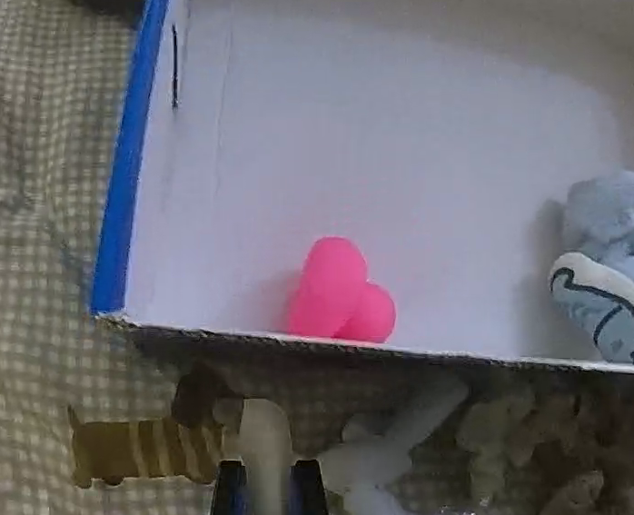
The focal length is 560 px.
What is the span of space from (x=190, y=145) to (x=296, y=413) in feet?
0.421

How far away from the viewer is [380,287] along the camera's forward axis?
0.226 metres

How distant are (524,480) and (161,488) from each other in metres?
0.155

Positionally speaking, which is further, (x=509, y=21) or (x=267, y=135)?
(x=509, y=21)

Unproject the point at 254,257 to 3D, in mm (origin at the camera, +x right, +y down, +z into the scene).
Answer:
(-27, 0, 241)

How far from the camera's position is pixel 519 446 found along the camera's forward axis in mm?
217

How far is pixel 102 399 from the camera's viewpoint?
7.85 inches

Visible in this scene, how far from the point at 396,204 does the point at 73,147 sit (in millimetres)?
159

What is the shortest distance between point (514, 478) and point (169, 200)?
0.196 metres

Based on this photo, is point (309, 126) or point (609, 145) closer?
point (309, 126)

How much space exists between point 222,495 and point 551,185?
0.830 feet

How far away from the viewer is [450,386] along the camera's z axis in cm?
21.4

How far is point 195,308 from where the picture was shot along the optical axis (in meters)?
0.230

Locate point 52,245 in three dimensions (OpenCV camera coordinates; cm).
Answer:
(-11.5, -0.7, 22.5)

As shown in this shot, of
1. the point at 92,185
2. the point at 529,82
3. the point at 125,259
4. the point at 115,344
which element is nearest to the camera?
the point at 125,259

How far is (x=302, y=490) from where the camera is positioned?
101 millimetres

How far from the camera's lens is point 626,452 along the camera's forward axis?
24.2 cm

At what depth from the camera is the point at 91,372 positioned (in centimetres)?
20.3

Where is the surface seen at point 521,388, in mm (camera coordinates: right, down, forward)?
(87, 53, 221)

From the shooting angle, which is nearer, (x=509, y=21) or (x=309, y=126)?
(x=309, y=126)

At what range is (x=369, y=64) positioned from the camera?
279mm

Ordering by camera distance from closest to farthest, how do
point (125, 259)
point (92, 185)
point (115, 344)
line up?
point (125, 259) < point (115, 344) < point (92, 185)

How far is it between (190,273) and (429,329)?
109 millimetres
